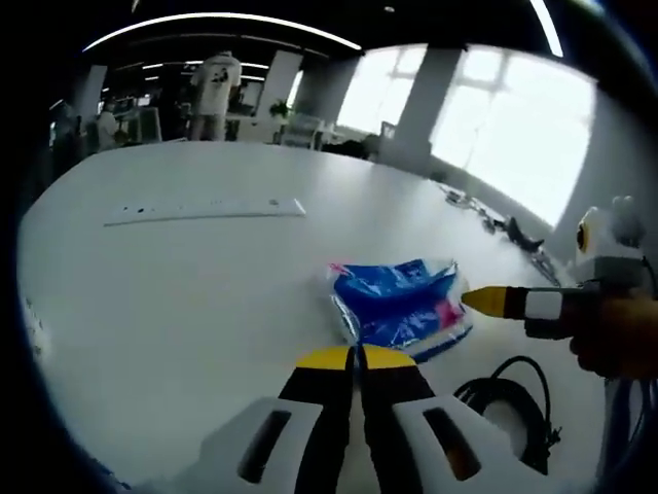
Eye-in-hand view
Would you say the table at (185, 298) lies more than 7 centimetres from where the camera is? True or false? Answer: True.
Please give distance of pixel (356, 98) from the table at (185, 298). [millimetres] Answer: 4253
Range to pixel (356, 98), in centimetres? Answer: 327
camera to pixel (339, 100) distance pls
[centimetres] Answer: 363
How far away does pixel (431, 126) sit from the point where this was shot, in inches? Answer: 88
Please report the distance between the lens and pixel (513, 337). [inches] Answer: 8
